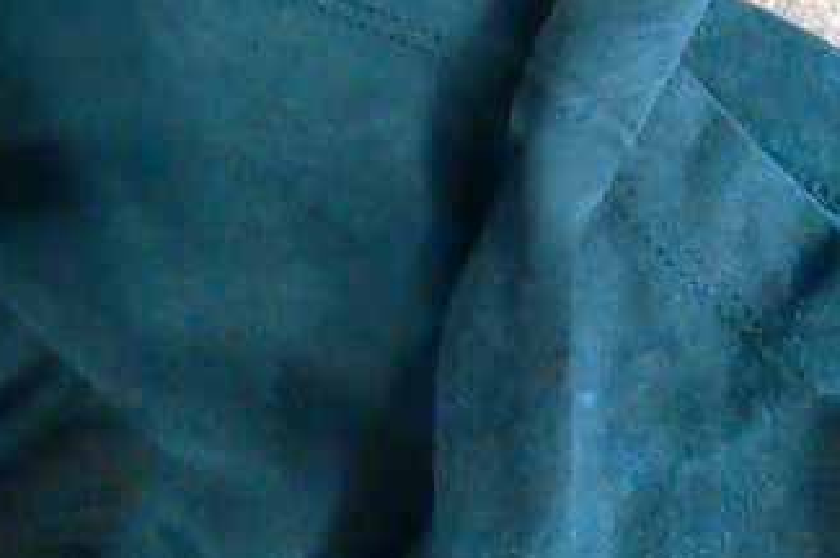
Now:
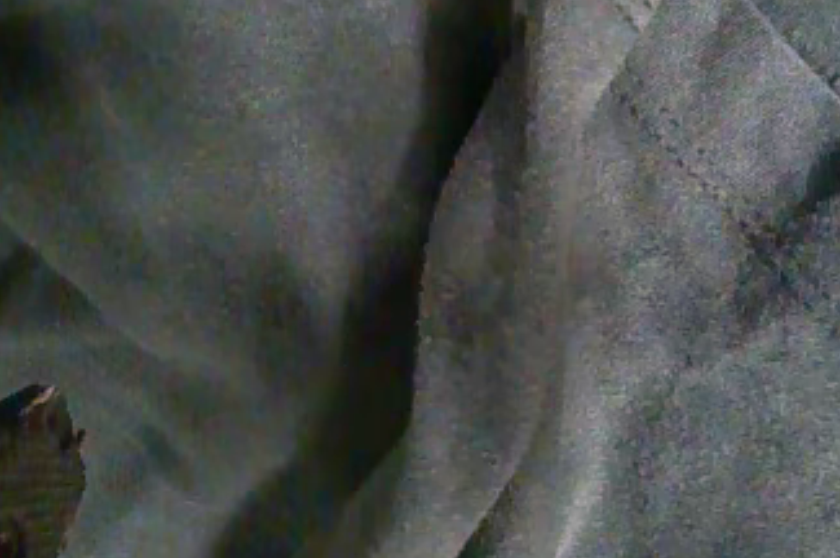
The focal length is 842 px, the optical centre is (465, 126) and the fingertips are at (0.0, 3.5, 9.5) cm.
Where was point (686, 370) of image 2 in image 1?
[686, 460]
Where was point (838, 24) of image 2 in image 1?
[811, 132]
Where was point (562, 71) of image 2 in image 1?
[560, 192]
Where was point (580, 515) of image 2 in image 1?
out of view
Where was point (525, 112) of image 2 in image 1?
[528, 229]
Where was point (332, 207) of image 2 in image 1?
[344, 313]
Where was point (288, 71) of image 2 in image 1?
[301, 184]
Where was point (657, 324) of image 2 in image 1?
[657, 416]
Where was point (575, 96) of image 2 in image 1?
[573, 213]
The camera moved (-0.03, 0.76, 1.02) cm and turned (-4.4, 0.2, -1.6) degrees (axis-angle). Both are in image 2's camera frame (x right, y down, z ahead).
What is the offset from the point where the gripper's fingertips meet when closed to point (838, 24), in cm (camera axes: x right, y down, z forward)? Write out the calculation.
Same point in image 1: (811, 132)
Lens distortion: small
Corrected for the turn = (811, 132) rotated by (4.4, -0.2, 1.6) degrees = (809, 77)
Parallax in y = 77 − 24 = 53 px
Pixels from centre = 77 − 126 = -49 px
Depth = (focal length × move down − pixels from centre × move ahead) / parallax = (842 × 0.76 − (-49) × 1.02) / 53 = (639.92 − (-49.98)) / 53 = 689.9 / 53 = 13.0 cm
Right of the camera = (x − centre x) × depth / focal length = (838 − 465) × 13.0 / 842 = 5.8 cm
Down from the camera = (y − centre y) × depth / focal length = (24 − 126) × 13.0 / 842 = -1.6 cm
From the fingertips = (right, down, depth) − fingertips = (5.8, -1.6, 13.0) − (0.0, 3.5, 9.5) = (5.8, -5.1, 3.5) cm
If I closed now, would that point be between the fingertips? no
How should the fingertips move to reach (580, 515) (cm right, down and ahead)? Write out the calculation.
Same point in image 1: out of view, so can't triangulate
Depth ≈ 15.5 cm
Right of the camera = (x − centre x) × depth / focal length = (580 − 465) × 15.5 / 842 = 2.1 cm
Down from the camera = (y − centre y) × depth / focal length = (515 − 126) × 15.5 / 842 = 7.2 cm
From the fingertips = (right, down, depth) − fingertips = (2.1, 7.2, 15.5) − (0.0, 3.5, 9.5) = (2.1, 3.7, 6.0) cm
If I closed now, would that point be between the fingertips? no
